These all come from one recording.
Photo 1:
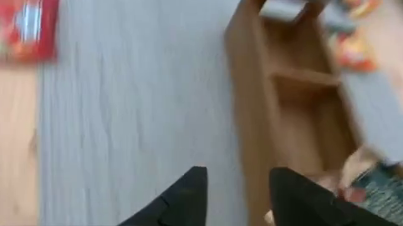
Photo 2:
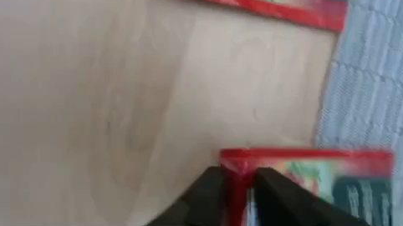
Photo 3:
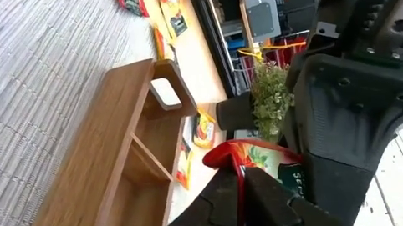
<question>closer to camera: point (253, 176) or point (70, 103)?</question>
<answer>point (253, 176)</answer>
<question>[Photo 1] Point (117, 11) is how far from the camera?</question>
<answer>24.1 cm</answer>
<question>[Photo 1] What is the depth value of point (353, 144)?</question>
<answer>19.1 cm</answer>
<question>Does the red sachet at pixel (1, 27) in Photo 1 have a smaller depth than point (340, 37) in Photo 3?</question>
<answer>no</answer>
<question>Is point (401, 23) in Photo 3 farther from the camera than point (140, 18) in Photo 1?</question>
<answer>no</answer>
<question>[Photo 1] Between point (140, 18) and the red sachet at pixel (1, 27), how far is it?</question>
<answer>10.1 cm</answer>
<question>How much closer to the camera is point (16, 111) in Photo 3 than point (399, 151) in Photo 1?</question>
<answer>10.2 cm</answer>
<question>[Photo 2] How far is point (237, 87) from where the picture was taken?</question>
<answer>10.5 cm</answer>
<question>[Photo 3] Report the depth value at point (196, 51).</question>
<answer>53.1 cm</answer>
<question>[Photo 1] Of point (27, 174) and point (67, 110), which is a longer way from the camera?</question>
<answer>point (67, 110)</answer>
